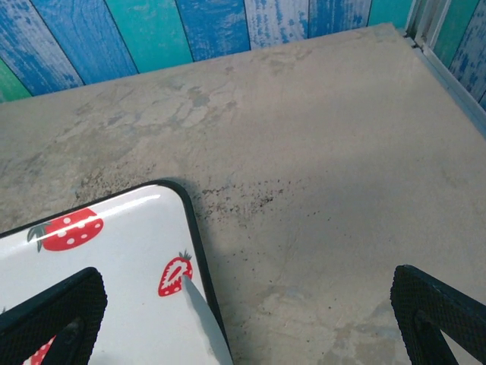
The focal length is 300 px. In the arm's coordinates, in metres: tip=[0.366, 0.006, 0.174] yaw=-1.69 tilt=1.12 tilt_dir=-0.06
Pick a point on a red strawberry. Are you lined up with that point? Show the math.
Red strawberry: at (68, 231)
Where the gripper would land, going straight down: (277, 349)
Gap right in the picture ≈ -0.216 m
Gap up in the picture ≈ 0.114 m
Picture right, in the arm's axes = (cos(yaw), sin(yaw)) = (cos(-1.69), sin(-1.69)) = (-0.119, -0.993)
Picture up, in the arm's axes = (-sin(yaw), cos(yaw)) = (0.993, -0.119)
Move = gap right · picture right + gap up · picture up = -0.216 · (-0.119, -0.993) + 0.114 · (0.993, -0.119) = (0.139, 0.201) m
New position = tip + move = (0.366, 0.006) + (0.139, 0.201) = (0.505, 0.207) m
Length of the move = √(0.139² + 0.201²) = 0.244 m
Lined up (within 0.02 m)? 0.244 ≥ 0.02, so no
